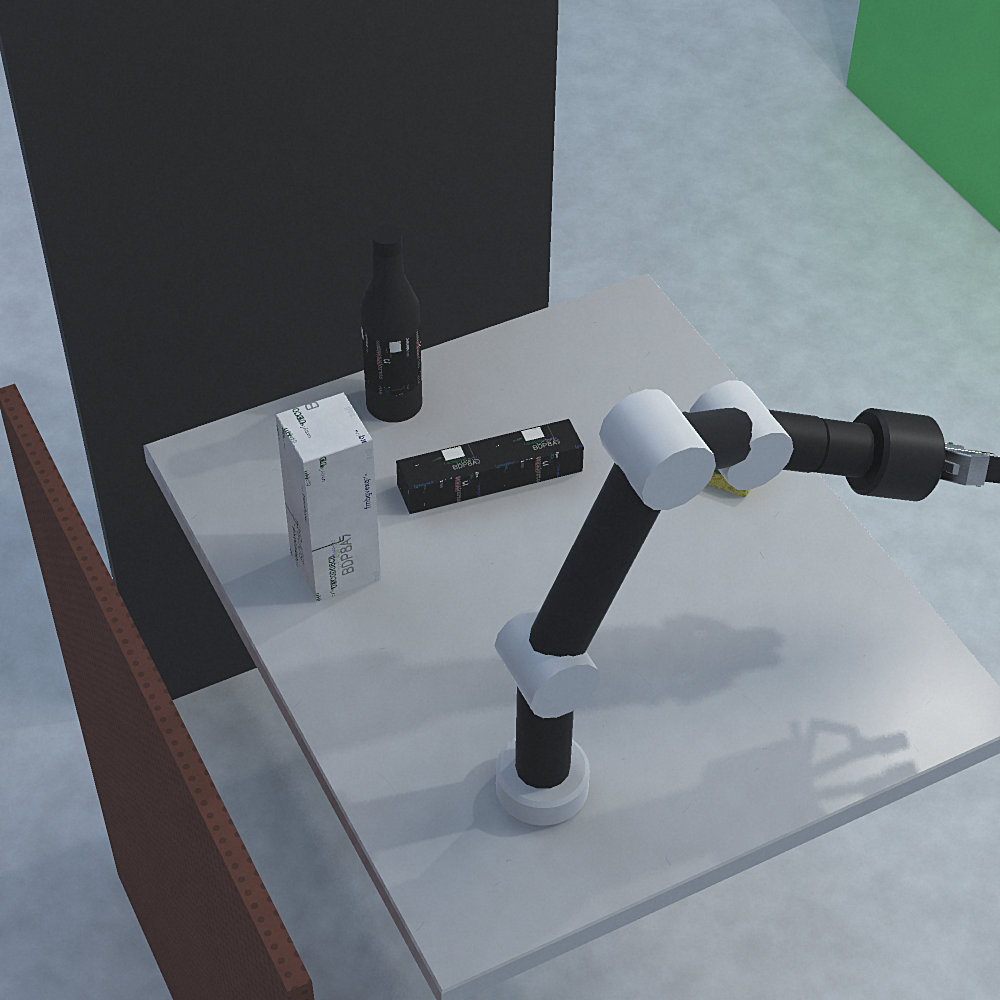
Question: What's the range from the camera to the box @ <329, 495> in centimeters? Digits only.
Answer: 181

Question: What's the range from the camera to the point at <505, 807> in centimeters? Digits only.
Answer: 174

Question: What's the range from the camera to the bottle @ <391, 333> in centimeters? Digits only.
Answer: 199

